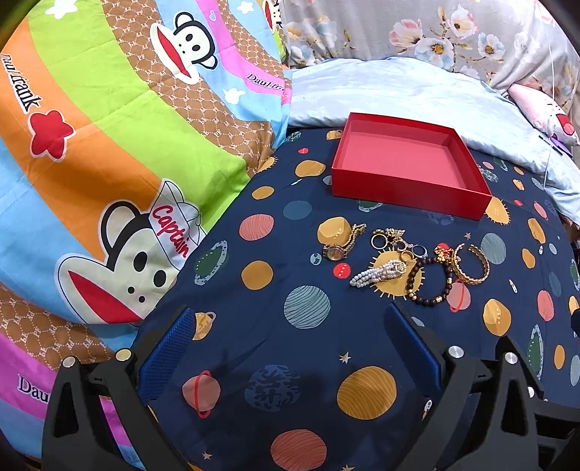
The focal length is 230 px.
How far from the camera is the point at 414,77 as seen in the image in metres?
0.72

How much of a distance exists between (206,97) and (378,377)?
1.697 feet

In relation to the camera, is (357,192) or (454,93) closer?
(357,192)

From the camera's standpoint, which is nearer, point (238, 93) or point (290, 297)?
point (290, 297)

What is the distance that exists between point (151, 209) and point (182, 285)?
106mm

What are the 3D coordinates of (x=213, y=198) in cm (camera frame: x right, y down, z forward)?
(-11.6, -5.6, 33.3)

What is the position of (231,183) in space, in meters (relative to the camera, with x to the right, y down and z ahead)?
(-0.096, -0.087, 0.367)

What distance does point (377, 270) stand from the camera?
0.744 ft

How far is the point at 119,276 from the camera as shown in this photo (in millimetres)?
218

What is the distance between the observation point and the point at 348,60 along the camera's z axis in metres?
0.87

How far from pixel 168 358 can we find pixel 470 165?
0.46 metres

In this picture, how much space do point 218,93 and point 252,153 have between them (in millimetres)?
184

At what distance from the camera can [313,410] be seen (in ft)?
0.52

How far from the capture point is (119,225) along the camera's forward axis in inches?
8.84

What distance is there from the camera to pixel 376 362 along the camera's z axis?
177 millimetres

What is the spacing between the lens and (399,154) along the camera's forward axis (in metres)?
0.39

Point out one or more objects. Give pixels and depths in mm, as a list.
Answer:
- quilt (101, 145): 196 mm

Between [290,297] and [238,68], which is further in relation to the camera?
[238,68]
